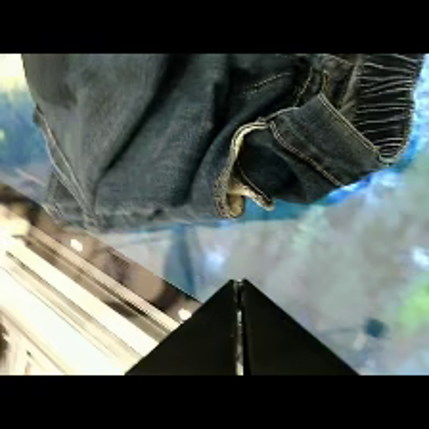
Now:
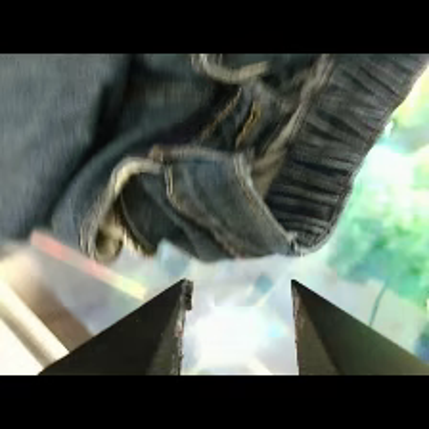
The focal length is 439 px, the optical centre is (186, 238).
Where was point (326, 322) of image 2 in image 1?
on the gripper
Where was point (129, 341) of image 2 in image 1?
on the gripper
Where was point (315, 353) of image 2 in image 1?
on the gripper
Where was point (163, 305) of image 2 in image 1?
on the gripper
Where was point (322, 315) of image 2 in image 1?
on the gripper
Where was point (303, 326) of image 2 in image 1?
on the gripper
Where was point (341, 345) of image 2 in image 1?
on the gripper
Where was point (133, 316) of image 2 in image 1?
on the gripper
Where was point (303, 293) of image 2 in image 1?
on the gripper
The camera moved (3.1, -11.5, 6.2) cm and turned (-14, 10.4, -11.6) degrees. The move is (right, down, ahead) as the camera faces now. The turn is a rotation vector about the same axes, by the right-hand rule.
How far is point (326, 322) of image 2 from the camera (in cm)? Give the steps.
Same point in image 1: it moves with the camera, so can't triangulate
Estimated depth ≈ 12.5 cm
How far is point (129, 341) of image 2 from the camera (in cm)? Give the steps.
Same point in image 1: it moves with the camera, so can't triangulate
Estimated depth ≈ 11.3 cm
